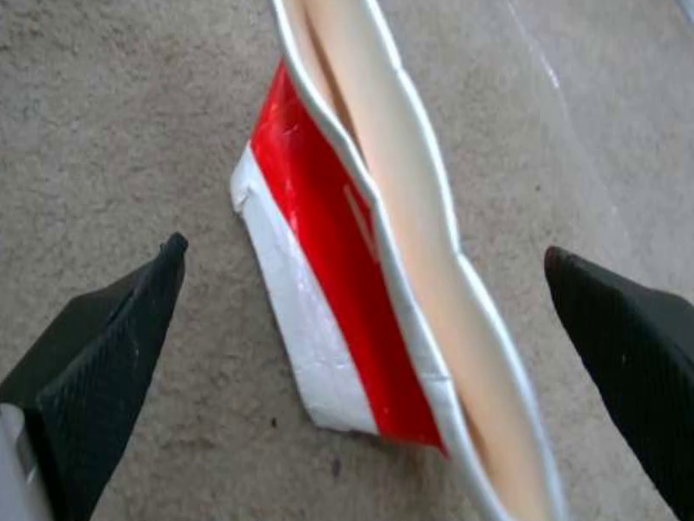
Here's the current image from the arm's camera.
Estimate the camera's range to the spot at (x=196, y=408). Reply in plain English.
Somewhere near 13.7 centimeters.
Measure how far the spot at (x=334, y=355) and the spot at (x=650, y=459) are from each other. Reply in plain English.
Roughly 9.1 centimeters.
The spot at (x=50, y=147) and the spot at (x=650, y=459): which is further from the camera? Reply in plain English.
The spot at (x=50, y=147), I'd say.
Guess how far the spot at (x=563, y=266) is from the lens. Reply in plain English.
The spot at (x=563, y=266) sits about 11.1 centimeters away.
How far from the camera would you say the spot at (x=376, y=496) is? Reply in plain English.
Looks like 14.9 centimeters.
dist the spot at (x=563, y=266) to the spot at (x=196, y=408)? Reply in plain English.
It comes to 11.5 centimeters.
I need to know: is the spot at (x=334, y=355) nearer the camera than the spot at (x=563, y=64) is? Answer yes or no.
yes
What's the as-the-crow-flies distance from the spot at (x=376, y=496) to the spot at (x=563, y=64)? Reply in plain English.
I'd say 34.0 centimeters.
